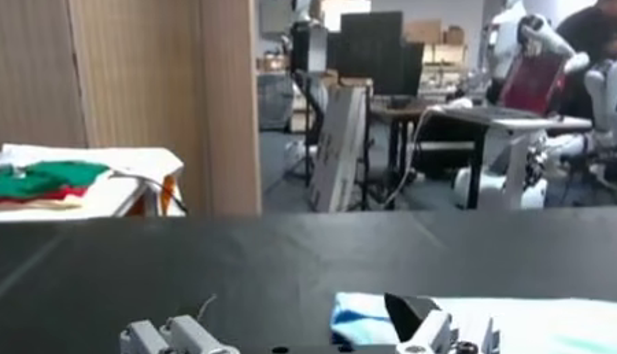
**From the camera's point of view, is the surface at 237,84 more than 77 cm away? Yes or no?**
Yes

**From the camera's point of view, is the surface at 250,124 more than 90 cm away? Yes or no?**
Yes

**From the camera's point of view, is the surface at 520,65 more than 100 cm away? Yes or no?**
Yes

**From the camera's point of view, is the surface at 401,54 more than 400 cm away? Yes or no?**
No

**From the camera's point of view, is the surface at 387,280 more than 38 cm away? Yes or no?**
Yes

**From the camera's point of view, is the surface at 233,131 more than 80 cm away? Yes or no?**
Yes

